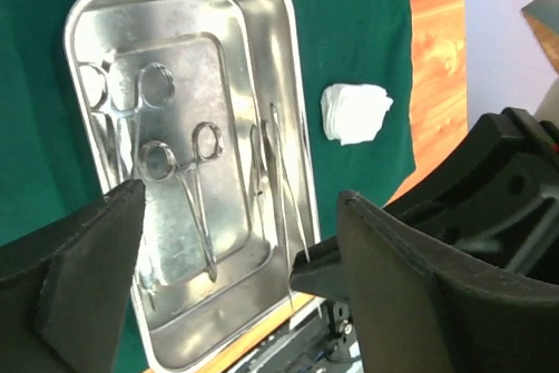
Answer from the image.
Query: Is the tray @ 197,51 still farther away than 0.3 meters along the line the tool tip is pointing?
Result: No
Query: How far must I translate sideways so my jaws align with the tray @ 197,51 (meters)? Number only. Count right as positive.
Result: -0.033
